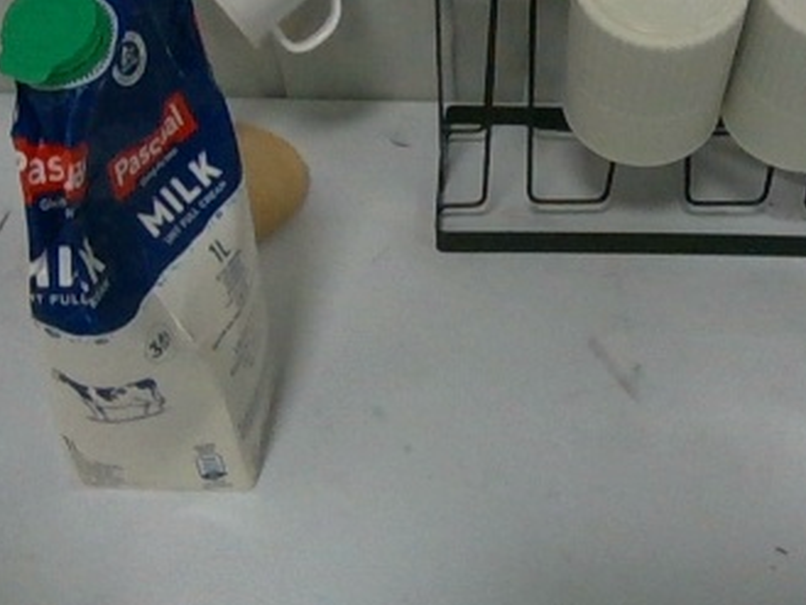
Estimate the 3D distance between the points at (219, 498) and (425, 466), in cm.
8.4
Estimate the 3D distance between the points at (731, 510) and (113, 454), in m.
0.250
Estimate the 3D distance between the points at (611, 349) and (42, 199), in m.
0.270
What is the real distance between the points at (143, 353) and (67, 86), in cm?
9.6
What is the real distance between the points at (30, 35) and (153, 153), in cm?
6.9
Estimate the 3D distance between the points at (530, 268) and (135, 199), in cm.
23.5
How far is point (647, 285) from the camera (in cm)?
50.2
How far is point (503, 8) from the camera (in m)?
0.494
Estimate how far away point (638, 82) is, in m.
0.421
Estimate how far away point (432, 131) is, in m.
0.587
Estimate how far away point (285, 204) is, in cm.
53.6
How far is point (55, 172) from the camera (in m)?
0.295
